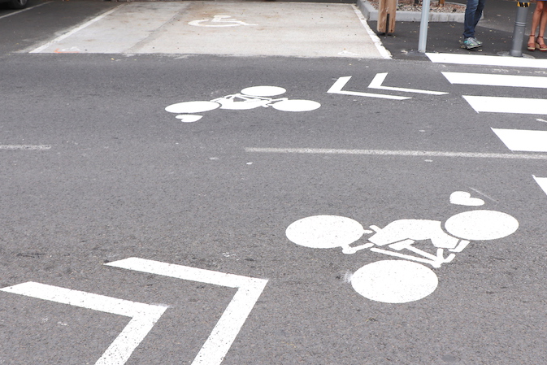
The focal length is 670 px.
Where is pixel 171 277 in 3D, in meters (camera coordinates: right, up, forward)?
(-0.57, -0.53, 3.75)

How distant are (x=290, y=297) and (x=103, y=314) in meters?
0.95

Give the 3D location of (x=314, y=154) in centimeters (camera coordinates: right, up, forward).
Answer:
(36, 24, 576)

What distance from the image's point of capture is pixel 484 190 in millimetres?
4955

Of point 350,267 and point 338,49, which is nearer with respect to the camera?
point 350,267

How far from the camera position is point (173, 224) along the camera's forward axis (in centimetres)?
443

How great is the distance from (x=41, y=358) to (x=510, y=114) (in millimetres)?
5538

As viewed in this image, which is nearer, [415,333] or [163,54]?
[415,333]

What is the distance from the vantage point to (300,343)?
10.2ft

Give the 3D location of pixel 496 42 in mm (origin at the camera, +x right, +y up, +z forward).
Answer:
(3656, 2295, 10975)

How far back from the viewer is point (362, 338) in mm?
3150

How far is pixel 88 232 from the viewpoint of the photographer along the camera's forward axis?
14.2 ft

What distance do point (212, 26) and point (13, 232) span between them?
8.49 m

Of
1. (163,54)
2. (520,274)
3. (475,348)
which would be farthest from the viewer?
(163,54)

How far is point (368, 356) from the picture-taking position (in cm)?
302

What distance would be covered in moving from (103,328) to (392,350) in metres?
1.39

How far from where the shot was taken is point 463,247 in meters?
4.06

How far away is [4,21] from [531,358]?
11.8 metres

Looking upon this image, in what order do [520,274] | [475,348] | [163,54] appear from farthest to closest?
[163,54] → [520,274] → [475,348]

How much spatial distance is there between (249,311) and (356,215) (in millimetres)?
1392

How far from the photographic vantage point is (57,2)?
14.9 meters

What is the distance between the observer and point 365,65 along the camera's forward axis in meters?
9.26
